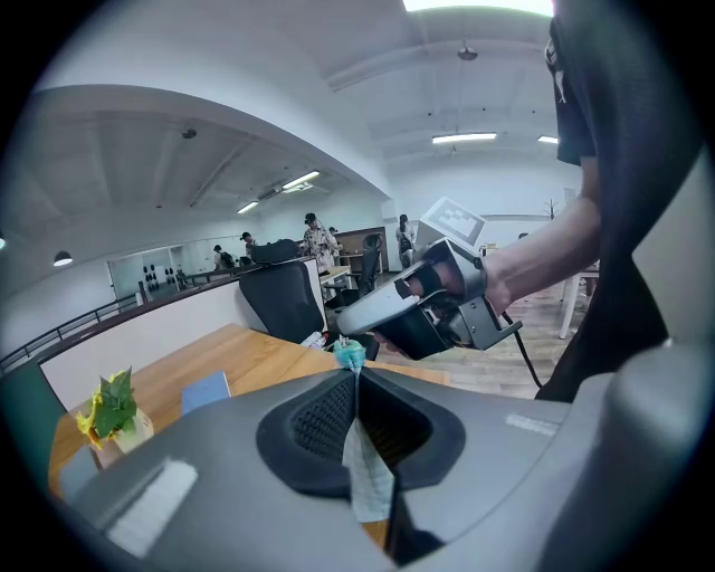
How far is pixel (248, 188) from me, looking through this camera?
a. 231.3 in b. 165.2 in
b
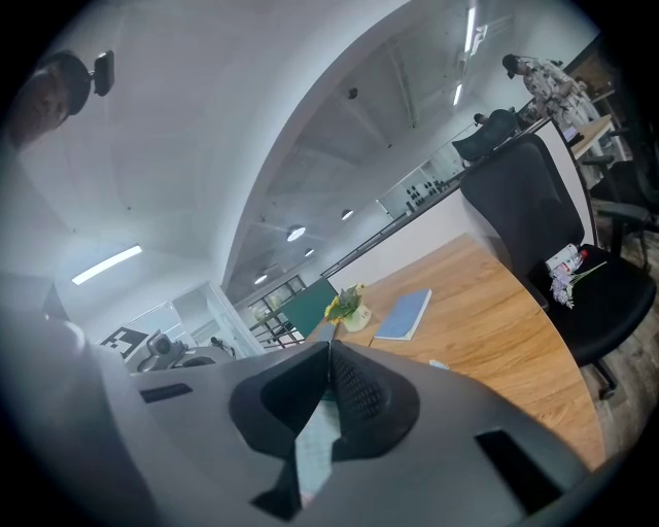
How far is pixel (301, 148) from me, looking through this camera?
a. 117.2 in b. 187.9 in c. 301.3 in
a
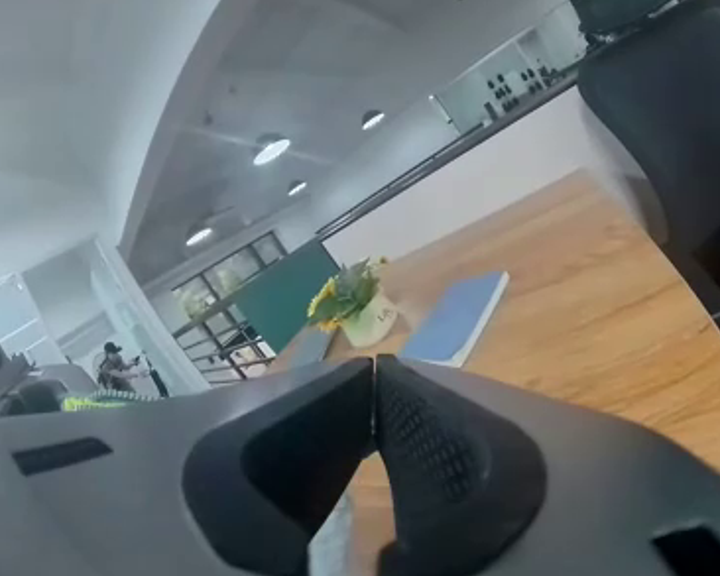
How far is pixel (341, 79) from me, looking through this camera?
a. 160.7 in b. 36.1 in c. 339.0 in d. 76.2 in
a
